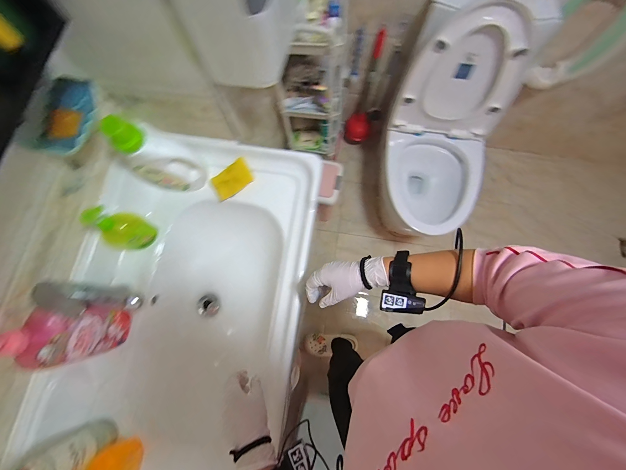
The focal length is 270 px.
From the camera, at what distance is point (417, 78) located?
95.1cm

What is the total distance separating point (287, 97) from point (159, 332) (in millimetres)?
853

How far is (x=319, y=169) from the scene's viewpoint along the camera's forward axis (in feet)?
2.178

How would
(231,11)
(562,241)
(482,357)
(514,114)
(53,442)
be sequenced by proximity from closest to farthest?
(482,357) < (231,11) < (53,442) < (514,114) < (562,241)

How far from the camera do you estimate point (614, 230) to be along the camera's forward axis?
143.5 centimetres

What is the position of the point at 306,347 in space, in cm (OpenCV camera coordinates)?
(-2.8, 52.4, 125.0)

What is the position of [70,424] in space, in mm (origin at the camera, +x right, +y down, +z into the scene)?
(-509, 397, 566)

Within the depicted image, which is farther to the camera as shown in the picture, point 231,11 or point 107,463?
point 107,463

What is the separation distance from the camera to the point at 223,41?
0.431 meters

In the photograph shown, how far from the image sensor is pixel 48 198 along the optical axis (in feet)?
1.673

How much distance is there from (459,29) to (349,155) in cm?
77.3

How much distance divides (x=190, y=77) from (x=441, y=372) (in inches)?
23.88

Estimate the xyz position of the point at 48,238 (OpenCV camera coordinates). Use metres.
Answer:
(-0.502, 0.007, 0.511)

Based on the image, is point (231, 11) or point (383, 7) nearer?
point (231, 11)

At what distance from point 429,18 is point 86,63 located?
907mm

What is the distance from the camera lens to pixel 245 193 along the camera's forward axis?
2.265 feet

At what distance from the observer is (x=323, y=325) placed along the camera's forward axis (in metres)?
1.302

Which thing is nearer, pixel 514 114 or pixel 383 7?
pixel 383 7

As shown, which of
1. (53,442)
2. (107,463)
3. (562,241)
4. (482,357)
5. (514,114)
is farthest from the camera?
(562,241)

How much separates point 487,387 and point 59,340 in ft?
2.025

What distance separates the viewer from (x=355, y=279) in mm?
471

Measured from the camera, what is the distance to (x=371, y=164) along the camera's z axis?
149.6cm

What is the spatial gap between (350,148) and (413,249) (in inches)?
25.64
